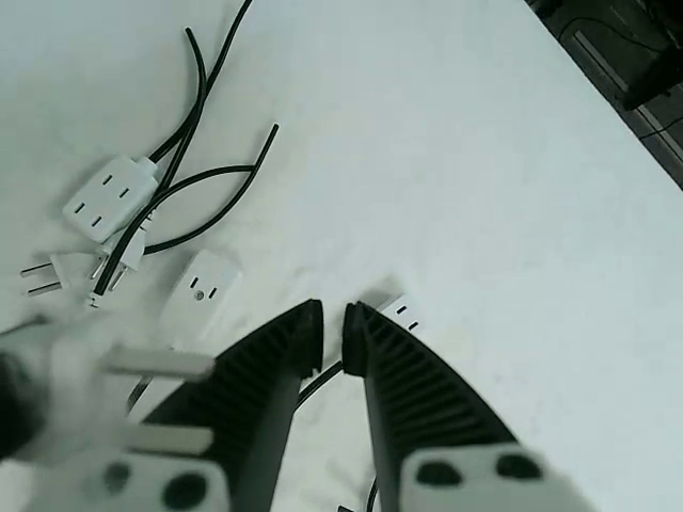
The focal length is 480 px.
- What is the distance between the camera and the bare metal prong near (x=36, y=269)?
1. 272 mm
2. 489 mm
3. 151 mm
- 1. 272 mm
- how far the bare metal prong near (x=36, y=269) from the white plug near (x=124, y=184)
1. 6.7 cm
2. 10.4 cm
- 1. 6.7 cm
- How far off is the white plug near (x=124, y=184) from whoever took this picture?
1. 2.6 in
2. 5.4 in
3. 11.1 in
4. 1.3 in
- 3. 11.1 in
